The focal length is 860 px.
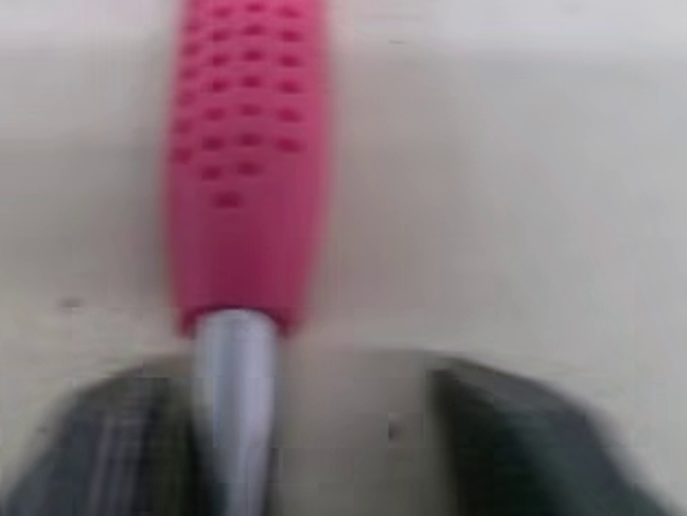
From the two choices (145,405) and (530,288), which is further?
(530,288)

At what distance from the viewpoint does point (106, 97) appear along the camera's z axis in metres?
0.12

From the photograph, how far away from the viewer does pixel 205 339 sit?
98 mm

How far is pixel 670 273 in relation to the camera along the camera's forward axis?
0.11 m

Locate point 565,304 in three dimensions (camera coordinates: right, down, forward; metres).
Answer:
(0.026, 0.006, 0.108)

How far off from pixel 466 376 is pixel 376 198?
0.03 metres

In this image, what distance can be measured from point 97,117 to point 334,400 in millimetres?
53

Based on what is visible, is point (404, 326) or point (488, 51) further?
point (488, 51)

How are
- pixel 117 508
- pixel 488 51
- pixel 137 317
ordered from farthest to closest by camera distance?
pixel 488 51 > pixel 137 317 > pixel 117 508

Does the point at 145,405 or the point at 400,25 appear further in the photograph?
the point at 400,25

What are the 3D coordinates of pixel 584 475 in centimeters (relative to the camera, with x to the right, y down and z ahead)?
(1.9, 1.8, 7.2)

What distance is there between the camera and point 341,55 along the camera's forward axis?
12.8cm

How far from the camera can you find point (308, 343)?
104mm

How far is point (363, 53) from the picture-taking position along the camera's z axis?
0.13 m

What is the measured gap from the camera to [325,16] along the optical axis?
0.13 m

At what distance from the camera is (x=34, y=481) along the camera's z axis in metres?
0.07

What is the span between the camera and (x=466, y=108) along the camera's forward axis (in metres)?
0.12

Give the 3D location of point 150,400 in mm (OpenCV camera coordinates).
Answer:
(-19, 14, 82)

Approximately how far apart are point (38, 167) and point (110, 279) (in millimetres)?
21

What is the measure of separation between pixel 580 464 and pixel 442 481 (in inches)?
1.04

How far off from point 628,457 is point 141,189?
6.8cm

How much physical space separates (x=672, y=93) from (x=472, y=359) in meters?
0.05

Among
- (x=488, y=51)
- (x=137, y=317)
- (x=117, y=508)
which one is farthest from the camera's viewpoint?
(x=488, y=51)
